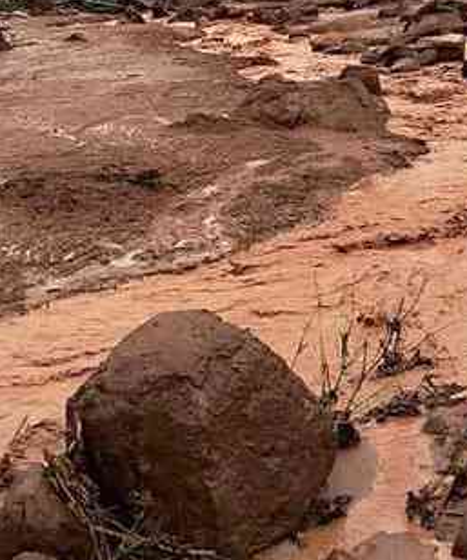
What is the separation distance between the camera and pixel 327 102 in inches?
484

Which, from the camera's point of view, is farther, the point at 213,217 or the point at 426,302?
the point at 213,217

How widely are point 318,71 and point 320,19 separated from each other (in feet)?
26.4

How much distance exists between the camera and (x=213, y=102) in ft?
45.2

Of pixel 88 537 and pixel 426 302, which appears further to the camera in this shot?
pixel 426 302

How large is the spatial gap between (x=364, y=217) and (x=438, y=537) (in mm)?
4708

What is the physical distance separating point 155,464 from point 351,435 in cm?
127

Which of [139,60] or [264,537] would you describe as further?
[139,60]

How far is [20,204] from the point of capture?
9452 mm

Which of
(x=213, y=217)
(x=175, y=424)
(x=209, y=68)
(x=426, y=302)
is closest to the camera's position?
(x=175, y=424)

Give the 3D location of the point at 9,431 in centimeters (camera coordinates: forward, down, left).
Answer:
(610, 78, 114)

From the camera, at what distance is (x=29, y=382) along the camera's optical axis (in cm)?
667

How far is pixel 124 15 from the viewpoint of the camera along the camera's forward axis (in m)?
27.9

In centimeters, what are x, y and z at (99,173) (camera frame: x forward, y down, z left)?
(1019, -91, 116)

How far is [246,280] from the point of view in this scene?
8134 mm

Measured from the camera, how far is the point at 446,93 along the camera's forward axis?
46.1ft

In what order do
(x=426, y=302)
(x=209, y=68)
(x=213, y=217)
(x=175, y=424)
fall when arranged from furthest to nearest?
(x=209, y=68) → (x=213, y=217) → (x=426, y=302) → (x=175, y=424)

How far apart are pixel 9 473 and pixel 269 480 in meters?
1.35

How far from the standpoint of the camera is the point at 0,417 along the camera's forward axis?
6.29 m

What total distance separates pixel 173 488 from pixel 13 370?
95.1 inches

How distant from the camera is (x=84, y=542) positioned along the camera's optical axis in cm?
466

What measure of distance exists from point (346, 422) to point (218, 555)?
115 centimetres

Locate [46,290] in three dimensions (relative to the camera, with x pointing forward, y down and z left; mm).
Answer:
(7973, 67, 1257)
